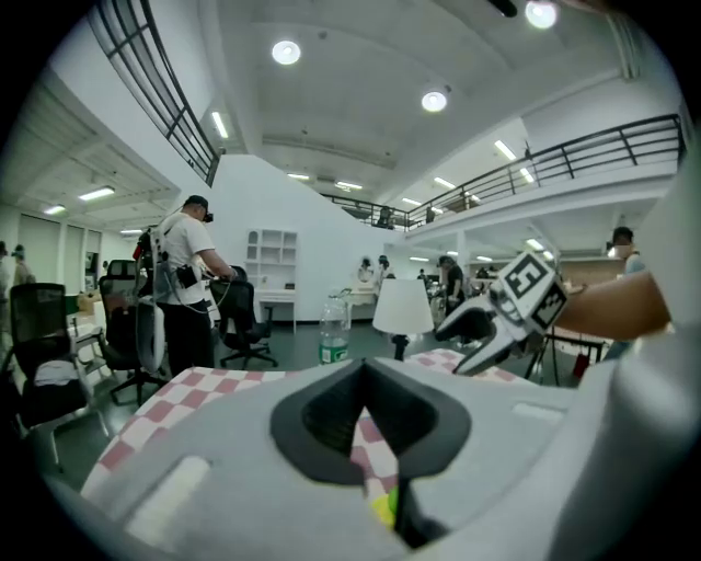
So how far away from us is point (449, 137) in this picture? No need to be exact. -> Approx. 3.1 m.
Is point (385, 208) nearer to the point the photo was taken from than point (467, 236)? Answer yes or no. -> No.
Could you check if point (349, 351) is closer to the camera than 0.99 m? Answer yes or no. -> No.
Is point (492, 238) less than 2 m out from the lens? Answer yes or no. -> No.
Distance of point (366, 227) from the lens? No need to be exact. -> Approx. 3.5 m.
